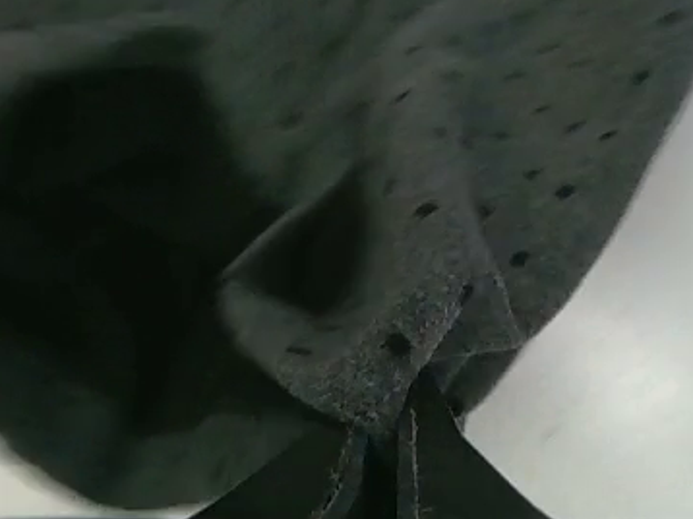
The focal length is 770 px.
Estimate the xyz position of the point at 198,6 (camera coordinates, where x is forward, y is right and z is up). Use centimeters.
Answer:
(33.7, -6.2, 10.8)

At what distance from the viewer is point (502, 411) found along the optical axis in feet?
1.108

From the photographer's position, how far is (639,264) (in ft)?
1.080

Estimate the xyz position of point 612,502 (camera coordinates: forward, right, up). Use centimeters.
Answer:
(32.8, 11.9, -10.8)

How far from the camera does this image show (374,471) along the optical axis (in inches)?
3.94

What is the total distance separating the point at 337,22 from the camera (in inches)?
12.37

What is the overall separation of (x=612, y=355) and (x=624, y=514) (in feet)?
0.233

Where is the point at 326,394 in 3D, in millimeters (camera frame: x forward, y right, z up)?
(117, -3, -21)

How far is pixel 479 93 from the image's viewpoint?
0.786 feet

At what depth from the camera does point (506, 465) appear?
337 mm

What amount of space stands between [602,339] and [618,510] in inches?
3.01

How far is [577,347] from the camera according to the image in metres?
0.333

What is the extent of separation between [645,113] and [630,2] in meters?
0.044

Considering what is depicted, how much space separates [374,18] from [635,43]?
0.109 m

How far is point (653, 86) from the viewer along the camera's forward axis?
229 mm

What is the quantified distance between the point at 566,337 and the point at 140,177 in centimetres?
19.0

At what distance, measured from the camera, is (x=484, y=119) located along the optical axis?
23.4cm

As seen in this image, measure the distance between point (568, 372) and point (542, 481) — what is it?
0.050 meters
